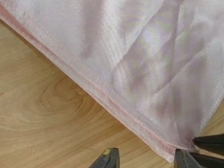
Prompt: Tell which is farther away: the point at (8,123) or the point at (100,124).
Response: The point at (100,124)

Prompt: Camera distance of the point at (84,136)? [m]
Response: 0.258 metres

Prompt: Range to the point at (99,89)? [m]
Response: 0.258 metres

